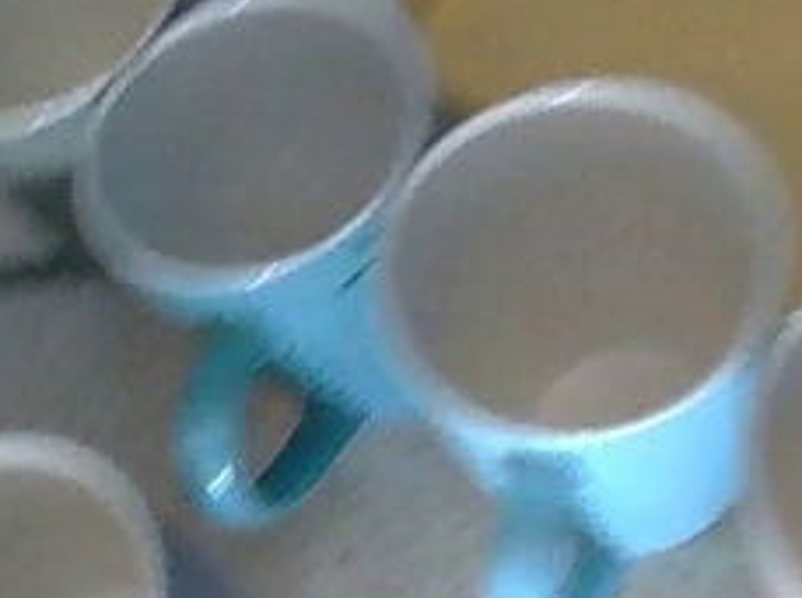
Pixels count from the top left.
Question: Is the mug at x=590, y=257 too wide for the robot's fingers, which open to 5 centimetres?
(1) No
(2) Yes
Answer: 2

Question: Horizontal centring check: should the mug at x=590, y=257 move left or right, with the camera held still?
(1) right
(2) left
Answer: 2

